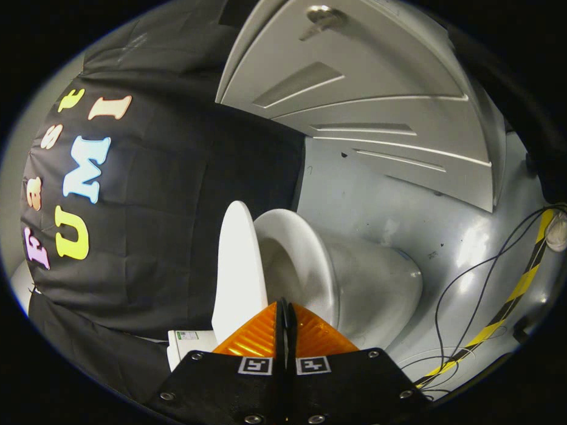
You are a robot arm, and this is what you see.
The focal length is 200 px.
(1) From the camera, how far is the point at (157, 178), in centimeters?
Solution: I'd say 80.2 centimeters.
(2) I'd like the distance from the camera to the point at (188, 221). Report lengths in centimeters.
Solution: It's 89.3 centimeters away.
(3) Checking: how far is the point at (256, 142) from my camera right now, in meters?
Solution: Somewhere near 0.988 meters.
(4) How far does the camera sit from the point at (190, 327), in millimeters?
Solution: That's 944 millimeters.
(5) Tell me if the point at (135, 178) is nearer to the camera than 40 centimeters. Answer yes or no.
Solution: No.
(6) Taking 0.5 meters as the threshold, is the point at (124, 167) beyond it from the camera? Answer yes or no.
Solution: Yes.
